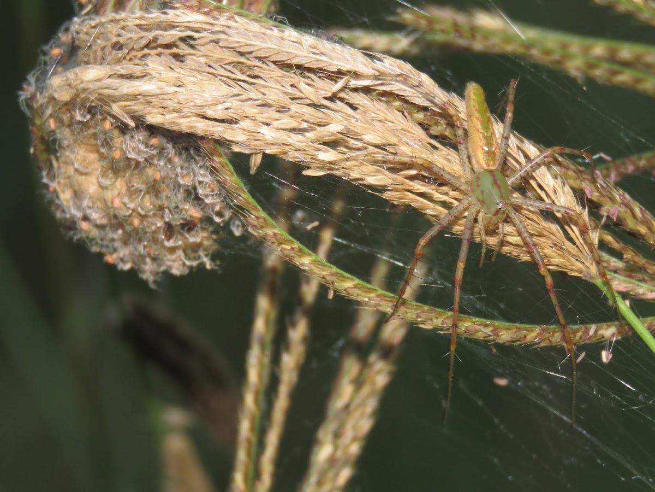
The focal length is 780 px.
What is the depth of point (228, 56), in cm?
7.0
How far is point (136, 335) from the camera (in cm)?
10.3
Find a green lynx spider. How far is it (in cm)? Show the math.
Pixel: (496, 209)
Endpoints: (472, 82), (572, 421)
Size in pixels = √((572 - 472)² + (421 - 82)²) = 353 px
Real size ≈ 3.5 cm
Distance from the camera = focal length × real size / size in pixels = 780 × 3.5 / 353 = 7.7 cm
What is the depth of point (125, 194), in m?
0.077
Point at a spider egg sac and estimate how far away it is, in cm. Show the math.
Pixel: (120, 177)
Endpoints: (28, 77), (207, 266)
Size in pixels = √((207 - 28)² + (266 - 77)²) = 260 px
Real size ≈ 2.6 cm
Distance from the camera = focal length × real size / size in pixels = 780 × 2.6 / 260 = 7.8 cm
